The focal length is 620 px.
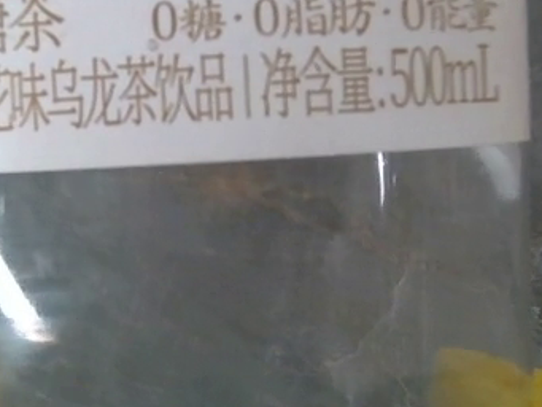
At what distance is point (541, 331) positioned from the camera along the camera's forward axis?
198mm

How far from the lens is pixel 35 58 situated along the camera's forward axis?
1.81 inches

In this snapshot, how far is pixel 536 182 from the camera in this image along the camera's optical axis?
0.204 meters

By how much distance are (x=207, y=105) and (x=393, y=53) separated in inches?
0.62

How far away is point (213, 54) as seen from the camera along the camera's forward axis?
4.7cm

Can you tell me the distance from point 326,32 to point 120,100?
1.7 cm

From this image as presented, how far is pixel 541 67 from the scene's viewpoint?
209 millimetres

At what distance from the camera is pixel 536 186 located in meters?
0.204

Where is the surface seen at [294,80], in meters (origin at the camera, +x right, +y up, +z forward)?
(0.002, 0.010, 0.049)

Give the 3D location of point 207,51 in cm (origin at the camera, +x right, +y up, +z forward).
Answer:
(-0.5, 1.2, 4.7)

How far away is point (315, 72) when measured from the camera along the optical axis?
0.160ft

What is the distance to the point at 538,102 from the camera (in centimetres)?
20.8

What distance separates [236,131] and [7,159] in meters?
0.018
